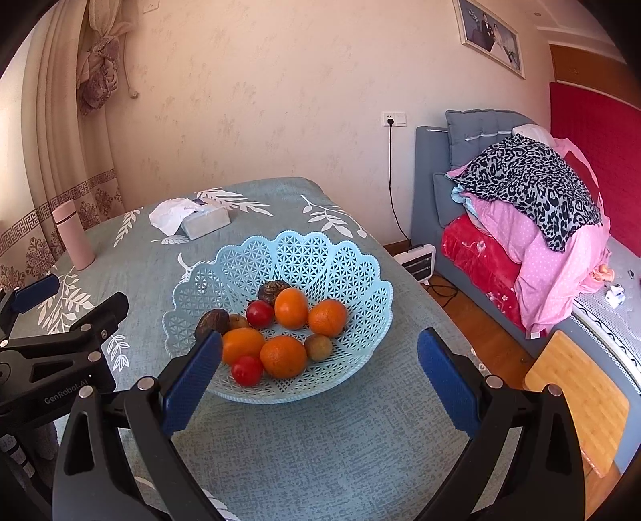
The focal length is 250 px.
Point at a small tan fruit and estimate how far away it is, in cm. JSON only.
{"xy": [319, 348], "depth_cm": 20.4}
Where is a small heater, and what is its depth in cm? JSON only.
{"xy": [419, 261], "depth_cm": 132.5}
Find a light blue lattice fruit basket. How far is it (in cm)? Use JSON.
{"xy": [328, 270], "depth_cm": 28.9}
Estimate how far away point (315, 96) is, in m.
1.05
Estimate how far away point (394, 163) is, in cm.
137.7
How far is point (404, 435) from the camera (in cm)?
13.9
